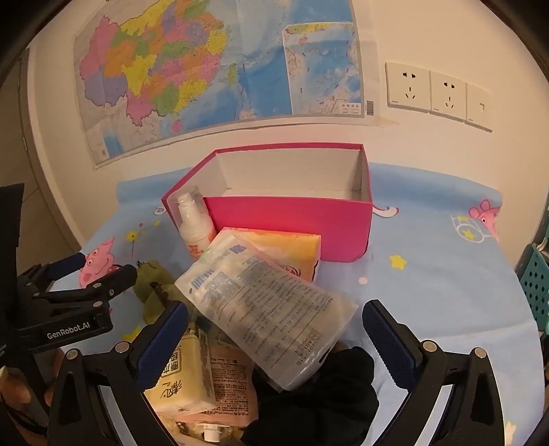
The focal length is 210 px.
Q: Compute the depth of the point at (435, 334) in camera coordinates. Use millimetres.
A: 160 mm
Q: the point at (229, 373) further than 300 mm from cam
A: no
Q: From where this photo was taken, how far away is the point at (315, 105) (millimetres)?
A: 322 mm
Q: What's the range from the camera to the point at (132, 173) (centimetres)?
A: 53.4 cm
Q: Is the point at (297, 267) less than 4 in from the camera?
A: no
